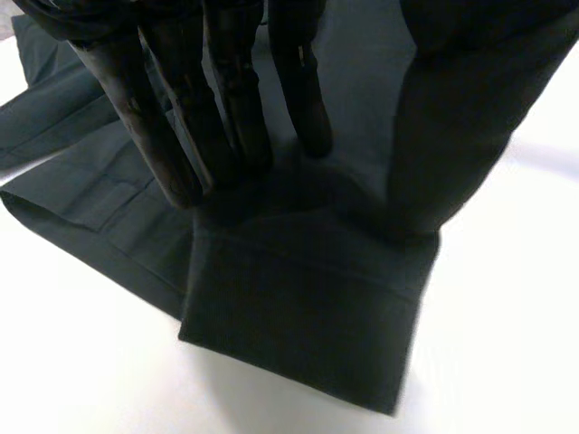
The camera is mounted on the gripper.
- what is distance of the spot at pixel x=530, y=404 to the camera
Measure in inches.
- about 7 in
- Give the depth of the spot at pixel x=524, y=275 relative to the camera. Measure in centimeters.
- about 21 cm
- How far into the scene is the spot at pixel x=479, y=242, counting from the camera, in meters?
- about 0.23 m
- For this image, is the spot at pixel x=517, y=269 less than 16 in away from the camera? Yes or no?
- yes
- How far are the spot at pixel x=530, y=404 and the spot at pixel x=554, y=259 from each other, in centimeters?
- about 9 cm
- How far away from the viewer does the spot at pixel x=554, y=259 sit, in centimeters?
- about 22 cm
